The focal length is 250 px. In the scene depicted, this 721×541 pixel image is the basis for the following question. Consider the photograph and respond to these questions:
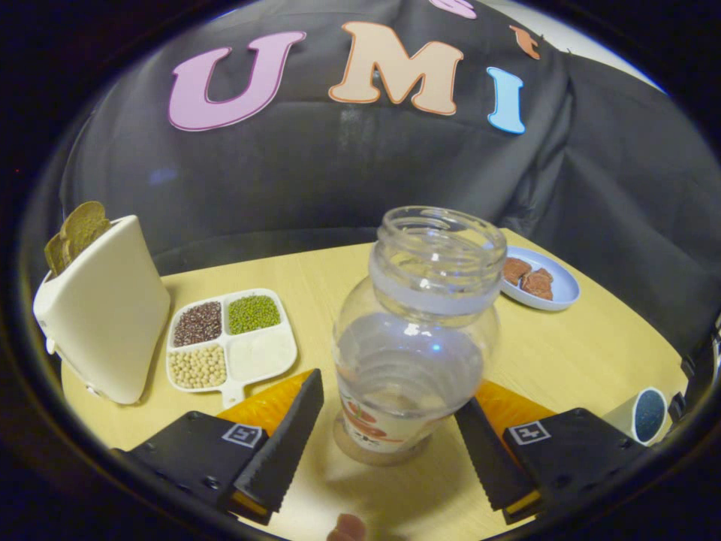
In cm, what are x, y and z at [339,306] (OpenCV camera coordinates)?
(-2.8, 5.3, 30.9)

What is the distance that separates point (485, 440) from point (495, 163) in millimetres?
773

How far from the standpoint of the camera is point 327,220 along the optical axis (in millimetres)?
553

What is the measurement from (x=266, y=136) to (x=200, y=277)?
13.03 inches

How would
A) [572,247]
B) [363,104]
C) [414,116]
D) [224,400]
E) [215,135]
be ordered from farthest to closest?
1. [572,247]
2. [414,116]
3. [363,104]
4. [215,135]
5. [224,400]

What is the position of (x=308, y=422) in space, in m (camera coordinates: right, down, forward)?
(-0.030, 0.089, 0.103)

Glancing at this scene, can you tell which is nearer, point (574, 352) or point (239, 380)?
point (239, 380)

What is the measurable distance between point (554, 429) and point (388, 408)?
67 mm

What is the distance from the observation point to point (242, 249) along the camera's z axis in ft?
1.71

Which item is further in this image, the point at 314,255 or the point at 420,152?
the point at 420,152

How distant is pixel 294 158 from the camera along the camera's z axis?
0.45 m

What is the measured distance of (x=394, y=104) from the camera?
431 millimetres

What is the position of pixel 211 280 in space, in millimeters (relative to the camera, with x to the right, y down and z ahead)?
(-238, 15, 339)

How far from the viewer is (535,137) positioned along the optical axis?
561 mm

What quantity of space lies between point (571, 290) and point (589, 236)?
608mm

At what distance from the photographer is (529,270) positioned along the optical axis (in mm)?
385

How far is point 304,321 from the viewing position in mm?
280

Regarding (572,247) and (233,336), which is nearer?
(233,336)

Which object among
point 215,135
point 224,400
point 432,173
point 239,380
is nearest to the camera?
point 224,400

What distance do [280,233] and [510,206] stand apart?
2.321 ft

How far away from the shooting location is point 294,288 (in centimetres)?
33.6

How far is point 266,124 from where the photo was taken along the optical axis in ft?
1.26

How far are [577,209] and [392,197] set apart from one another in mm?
768
